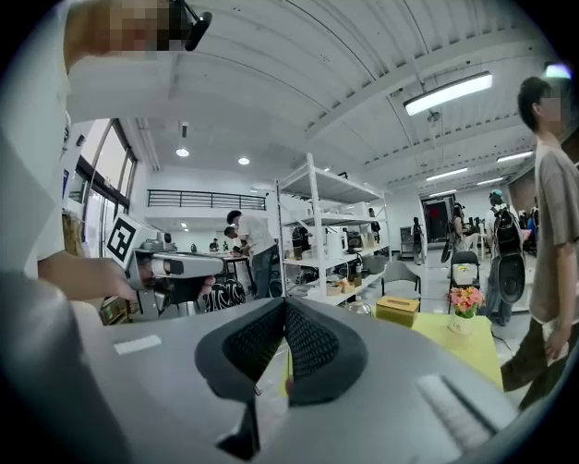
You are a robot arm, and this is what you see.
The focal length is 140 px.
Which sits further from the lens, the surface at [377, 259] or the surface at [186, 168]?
surface at [186, 168]
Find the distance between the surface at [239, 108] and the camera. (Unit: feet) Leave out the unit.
4.4
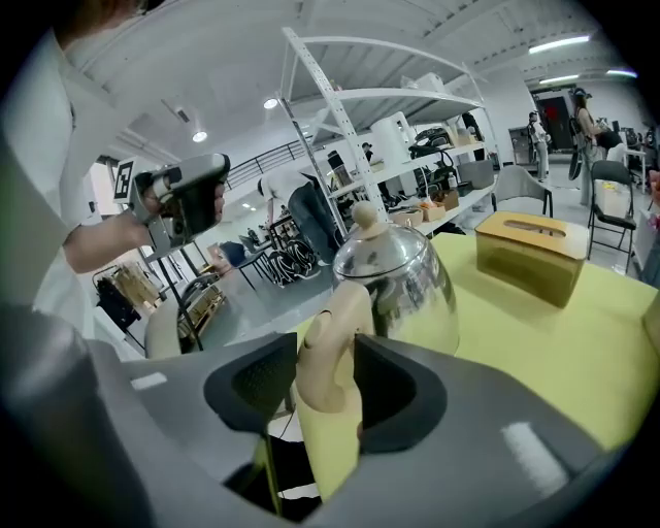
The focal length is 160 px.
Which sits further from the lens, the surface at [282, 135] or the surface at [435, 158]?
surface at [282, 135]
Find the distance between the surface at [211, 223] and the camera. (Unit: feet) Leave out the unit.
0.7
